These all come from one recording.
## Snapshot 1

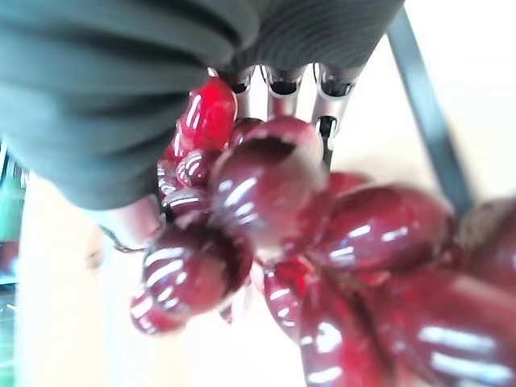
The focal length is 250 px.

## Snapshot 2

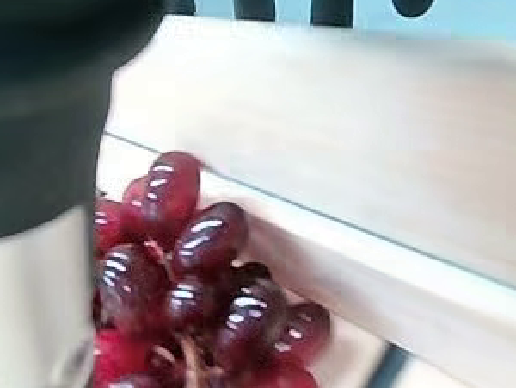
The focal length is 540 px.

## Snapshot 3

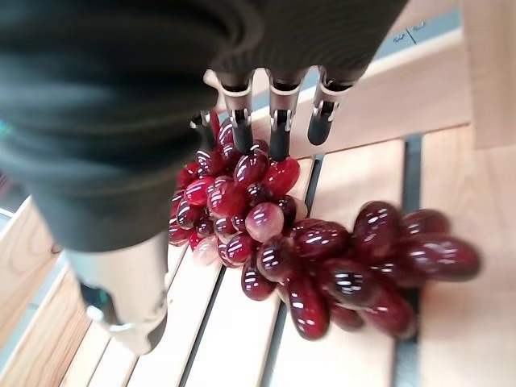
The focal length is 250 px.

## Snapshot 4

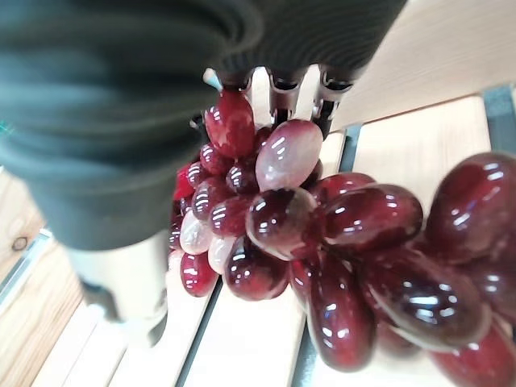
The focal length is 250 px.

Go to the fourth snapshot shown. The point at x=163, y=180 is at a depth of 57 mm.
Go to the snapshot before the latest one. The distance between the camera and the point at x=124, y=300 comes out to 71 mm.
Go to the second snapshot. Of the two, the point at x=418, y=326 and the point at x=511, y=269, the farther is the point at x=418, y=326.
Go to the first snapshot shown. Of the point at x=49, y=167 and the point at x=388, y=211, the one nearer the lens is the point at x=49, y=167.
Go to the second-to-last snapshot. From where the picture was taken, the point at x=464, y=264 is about 103 mm away.
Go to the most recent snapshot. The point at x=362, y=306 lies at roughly 87 mm from the camera.
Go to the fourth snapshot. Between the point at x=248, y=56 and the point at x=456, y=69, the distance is 154 mm.
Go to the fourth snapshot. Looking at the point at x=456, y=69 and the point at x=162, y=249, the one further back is the point at x=456, y=69.
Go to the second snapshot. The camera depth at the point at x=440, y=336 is 154 mm.
